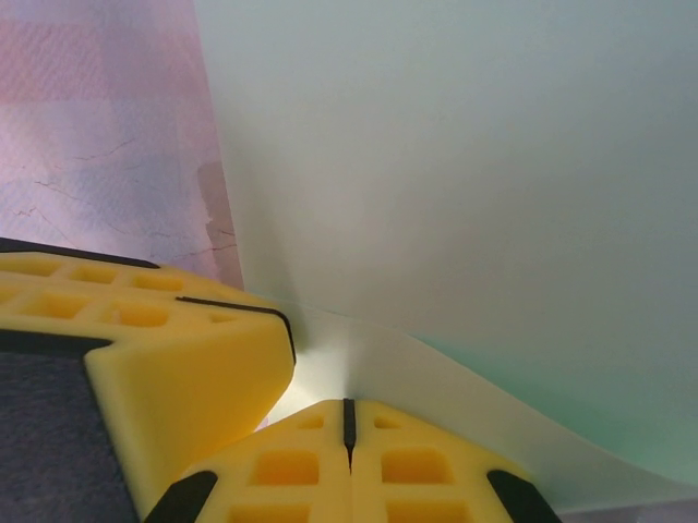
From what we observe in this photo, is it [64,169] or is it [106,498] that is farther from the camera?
[64,169]

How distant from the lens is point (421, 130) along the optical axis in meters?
0.062

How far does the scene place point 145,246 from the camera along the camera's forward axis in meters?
0.129

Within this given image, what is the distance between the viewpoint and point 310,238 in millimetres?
84

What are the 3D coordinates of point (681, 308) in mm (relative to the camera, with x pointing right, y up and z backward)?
(40, -5, -50)

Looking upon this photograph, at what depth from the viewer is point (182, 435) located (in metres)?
0.068

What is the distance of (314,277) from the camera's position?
87 mm

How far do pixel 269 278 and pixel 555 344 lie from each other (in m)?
0.059

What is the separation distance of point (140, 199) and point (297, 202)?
6.3 centimetres

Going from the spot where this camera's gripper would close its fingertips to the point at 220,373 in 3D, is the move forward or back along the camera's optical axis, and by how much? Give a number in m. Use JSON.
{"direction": "back", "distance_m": 0.019}

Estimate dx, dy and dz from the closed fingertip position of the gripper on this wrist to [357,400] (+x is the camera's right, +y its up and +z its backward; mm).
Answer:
(1, 5, 0)

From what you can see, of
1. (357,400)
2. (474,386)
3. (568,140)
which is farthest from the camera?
(357,400)

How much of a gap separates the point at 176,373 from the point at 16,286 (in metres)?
0.033

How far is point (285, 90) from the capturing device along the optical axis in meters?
0.075

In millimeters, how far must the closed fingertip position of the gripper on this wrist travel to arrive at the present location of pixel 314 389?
13

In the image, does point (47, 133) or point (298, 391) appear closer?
point (298, 391)

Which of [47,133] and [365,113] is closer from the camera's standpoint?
[365,113]

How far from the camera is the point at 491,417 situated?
7.2 centimetres

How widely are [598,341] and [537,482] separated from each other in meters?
0.030

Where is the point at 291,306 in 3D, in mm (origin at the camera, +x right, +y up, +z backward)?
(-12, -10, -95)

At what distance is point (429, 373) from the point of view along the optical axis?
7.7cm

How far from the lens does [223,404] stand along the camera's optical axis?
0.075m

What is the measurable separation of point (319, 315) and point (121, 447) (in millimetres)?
43

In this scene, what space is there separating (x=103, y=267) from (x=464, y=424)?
0.262 feet

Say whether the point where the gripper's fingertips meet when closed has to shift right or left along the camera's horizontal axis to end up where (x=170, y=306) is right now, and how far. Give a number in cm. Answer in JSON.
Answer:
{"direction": "left", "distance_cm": 3.3}

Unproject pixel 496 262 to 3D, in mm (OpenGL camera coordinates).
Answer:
(22, 0, -62)

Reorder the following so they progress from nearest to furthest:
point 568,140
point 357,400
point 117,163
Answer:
1. point 568,140
2. point 357,400
3. point 117,163
